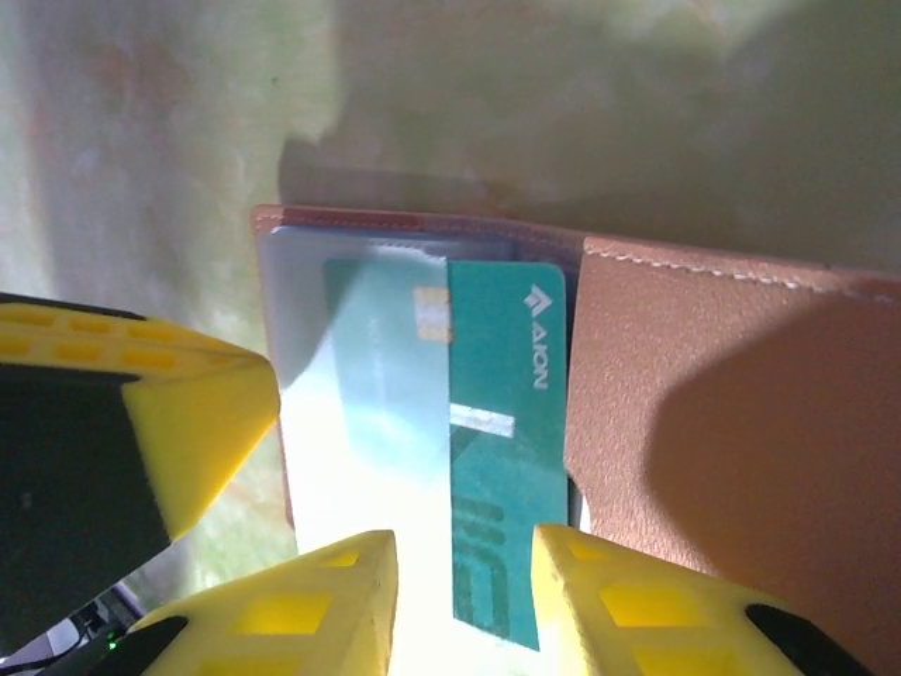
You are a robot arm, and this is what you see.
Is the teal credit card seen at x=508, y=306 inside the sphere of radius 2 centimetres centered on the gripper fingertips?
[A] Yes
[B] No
B
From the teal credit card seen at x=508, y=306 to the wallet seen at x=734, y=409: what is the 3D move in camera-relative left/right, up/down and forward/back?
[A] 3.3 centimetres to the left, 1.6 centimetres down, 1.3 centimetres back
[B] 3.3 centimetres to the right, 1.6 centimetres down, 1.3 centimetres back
B
